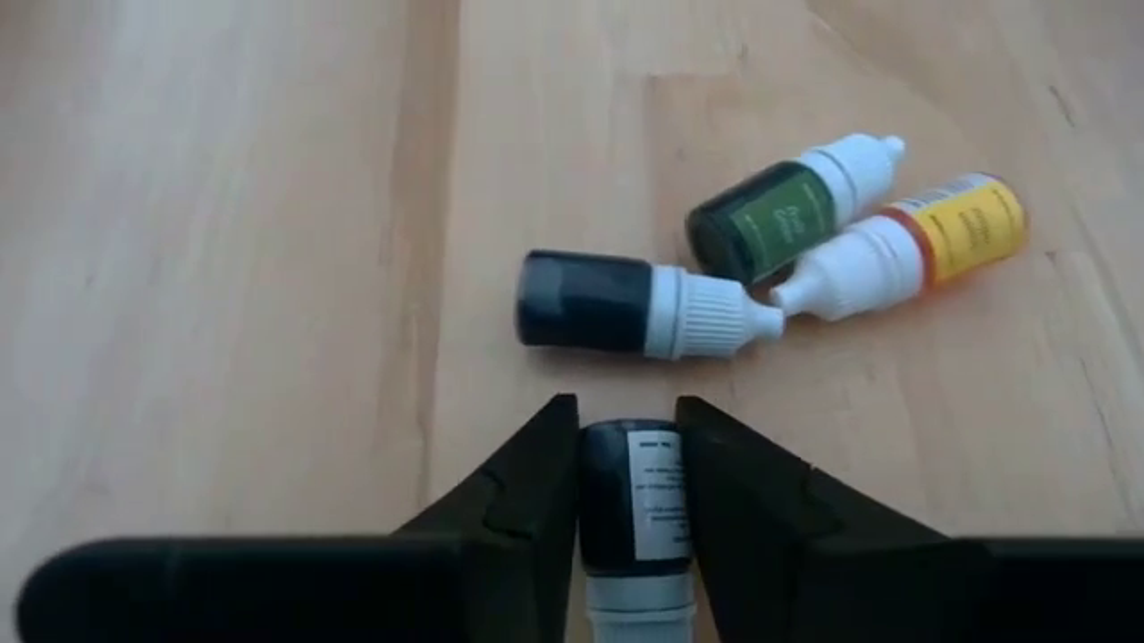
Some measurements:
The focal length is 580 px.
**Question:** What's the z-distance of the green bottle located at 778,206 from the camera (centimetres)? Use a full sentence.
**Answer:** From the look of it, the green bottle located at 778,206 is 9.8 centimetres from the camera.

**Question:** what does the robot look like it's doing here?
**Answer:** it seems to be picking up or moving small dropper bottles on a wooden surface.

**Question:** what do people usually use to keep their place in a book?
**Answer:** a bookmark

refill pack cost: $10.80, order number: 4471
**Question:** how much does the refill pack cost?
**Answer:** $10.80

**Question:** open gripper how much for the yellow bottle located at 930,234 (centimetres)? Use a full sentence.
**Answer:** The yellow bottle located at 930,234 is roughly 1.5 centimetres across.

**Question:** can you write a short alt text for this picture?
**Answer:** a black gripper holds a small dark bottle with a white cap while three more bottles lie on a wooden surface.

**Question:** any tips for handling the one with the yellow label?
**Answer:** grip it gently around the body and keep the cap on

